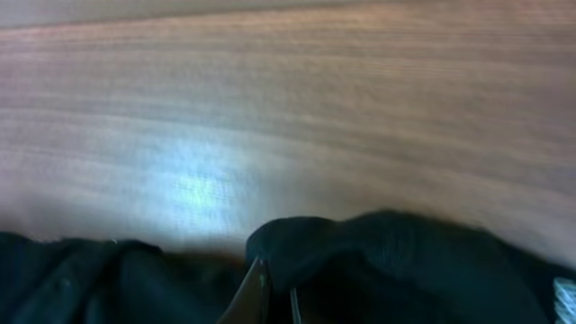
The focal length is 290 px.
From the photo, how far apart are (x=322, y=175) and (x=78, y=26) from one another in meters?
0.304

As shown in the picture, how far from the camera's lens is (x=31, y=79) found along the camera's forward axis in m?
0.313

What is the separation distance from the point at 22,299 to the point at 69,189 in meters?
0.094

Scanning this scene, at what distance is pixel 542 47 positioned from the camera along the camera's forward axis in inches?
6.56

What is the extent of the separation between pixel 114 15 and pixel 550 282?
1.253 ft

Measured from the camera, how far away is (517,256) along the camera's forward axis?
0.507ft

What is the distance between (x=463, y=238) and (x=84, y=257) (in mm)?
278

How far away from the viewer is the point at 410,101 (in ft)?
0.606

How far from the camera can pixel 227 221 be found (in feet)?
0.691

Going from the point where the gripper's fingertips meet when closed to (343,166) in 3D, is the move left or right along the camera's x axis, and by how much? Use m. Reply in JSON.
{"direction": "right", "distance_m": 0.038}

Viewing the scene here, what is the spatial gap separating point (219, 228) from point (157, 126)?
105 mm

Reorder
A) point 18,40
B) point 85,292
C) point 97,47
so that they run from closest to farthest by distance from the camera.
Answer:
point 85,292 < point 97,47 < point 18,40

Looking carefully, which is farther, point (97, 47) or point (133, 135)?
point (97, 47)

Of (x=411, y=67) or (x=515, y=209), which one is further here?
(x=411, y=67)

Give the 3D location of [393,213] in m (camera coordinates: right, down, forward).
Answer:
(0.066, 0.032, 0.176)

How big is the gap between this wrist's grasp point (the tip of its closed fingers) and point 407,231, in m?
0.105

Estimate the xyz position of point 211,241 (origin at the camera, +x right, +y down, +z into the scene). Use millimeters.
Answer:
(-53, 59, 212)

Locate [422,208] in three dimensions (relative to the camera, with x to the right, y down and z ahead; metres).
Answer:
(0.081, 0.028, 0.172)

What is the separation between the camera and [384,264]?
170mm

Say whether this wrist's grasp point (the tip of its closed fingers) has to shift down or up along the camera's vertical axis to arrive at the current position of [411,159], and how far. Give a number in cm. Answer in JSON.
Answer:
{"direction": "up", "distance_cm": 3.6}

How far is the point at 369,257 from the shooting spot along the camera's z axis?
0.172m

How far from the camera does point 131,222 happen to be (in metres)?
0.238

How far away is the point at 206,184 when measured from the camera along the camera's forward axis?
0.221 metres

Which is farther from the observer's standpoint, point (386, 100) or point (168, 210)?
point (168, 210)

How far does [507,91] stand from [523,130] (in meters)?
0.024

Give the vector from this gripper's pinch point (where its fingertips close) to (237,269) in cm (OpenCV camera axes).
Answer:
(-3.3, 4.0, 10.7)

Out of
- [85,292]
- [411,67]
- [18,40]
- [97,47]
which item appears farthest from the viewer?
[18,40]
